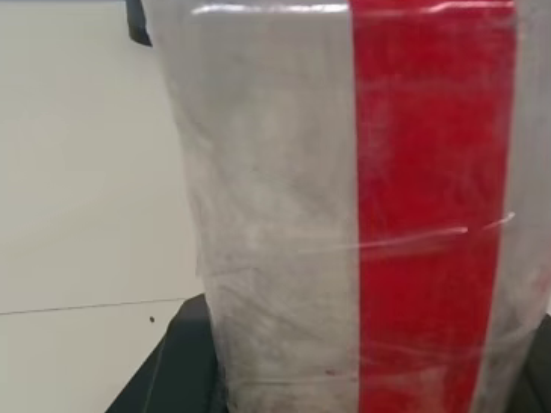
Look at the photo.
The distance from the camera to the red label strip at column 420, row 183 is 5.7 centimetres.
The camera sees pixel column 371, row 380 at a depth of 5.9 centimetres.
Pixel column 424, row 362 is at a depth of 5.9 centimetres.
